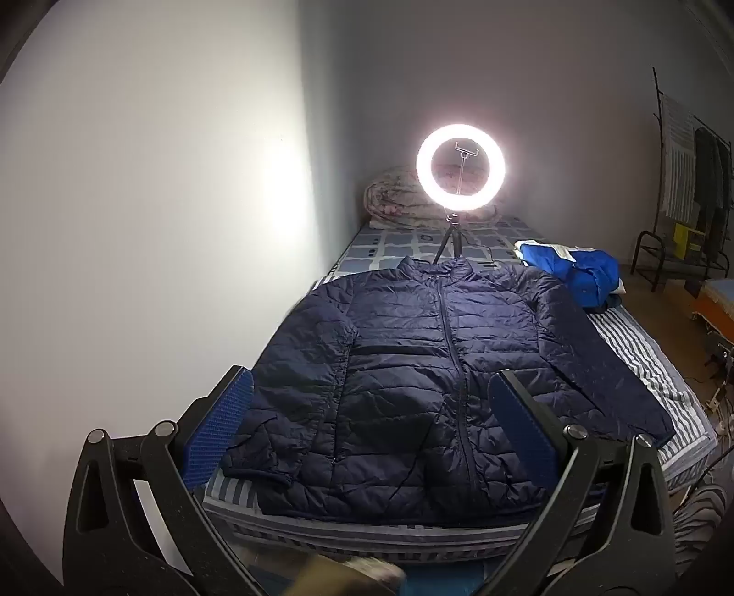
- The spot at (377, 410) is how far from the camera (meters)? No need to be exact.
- 0.42 m
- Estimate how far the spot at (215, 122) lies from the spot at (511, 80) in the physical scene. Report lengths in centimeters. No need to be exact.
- 171 cm
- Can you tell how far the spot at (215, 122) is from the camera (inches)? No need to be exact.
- 14 in
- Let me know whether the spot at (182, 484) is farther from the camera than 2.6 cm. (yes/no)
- yes
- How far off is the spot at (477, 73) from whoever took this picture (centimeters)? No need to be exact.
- 120 cm
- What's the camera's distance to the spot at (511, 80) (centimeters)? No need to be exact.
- 117 cm
